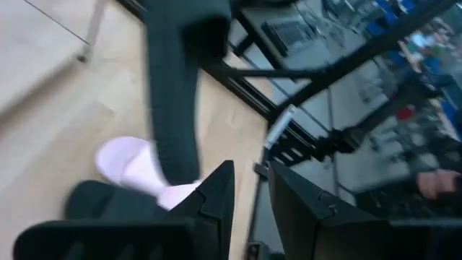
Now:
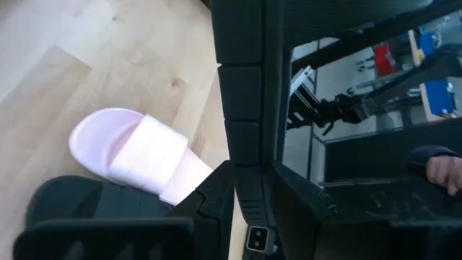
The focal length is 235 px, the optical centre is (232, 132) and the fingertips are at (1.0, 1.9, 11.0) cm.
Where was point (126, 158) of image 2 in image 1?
[136, 170]
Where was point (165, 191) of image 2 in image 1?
[162, 197]
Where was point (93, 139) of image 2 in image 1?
[112, 156]
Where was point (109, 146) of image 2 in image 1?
[124, 162]
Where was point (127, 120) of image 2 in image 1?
[138, 145]
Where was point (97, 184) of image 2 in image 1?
[111, 189]
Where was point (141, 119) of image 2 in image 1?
[148, 144]
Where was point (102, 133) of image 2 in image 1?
[119, 153]
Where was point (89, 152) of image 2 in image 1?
[109, 165]
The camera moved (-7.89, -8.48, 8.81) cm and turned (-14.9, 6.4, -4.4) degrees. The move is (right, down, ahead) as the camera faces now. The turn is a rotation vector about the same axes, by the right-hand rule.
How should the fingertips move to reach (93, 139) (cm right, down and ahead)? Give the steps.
Same point in image 1: (112, 156)
Lens distortion: small
With the camera's turn undone = (112, 156) rotated by (14.9, -6.4, 4.4) degrees = (76, 83)
Parallax in y = 83 - 139 = -56 px
Pixels from centre = 83 - 132 = -49 px
Depth = (focal length * move down - pixels from centre * move ahead) / parallax = (235 * (-8.48) - (-49) * 8.81) / (-56) = (-1992.8 - (-431.69)) / (-56) = -1561.11 / (-56) = 27.9 cm
Right of the camera ~ -16.7 cm
Down from the camera ~ 0.8 cm
From the fingertips = (right, down, depth) - fingertips = (-16.7, 0.8, 27.9) - (1.0, 1.9, 11.0) = (-17.7, -1.1, 16.9) cm
Between the fingers? no
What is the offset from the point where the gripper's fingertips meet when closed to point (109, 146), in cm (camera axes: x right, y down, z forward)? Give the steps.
Same point in image 1: (124, 162)
Lens distortion: small
With the camera's turn undone = (124, 162) rotated by (14.9, -6.4, 4.4) degrees = (90, 90)
Parallax in y = 90 - 146 = -56 px
Pixels from centre = 90 - 132 = -42 px
Depth = (focal length * move down - pixels from centre * move ahead) / parallax = (235 * (-8.48) - (-42) * 8.81) / (-56) = (-1992.8 - (-370.02)) / (-56) = -1622.78 / (-56) = 29.0 cm
Right of the camera ~ -15.4 cm
Down from the camera ~ 1.8 cm
From the fingertips = (right, down, depth) - fingertips = (-15.4, 1.8, 29.0) - (1.0, 1.9, 11.0) = (-16.4, -0.1, 18.0) cm
Between the fingers? no
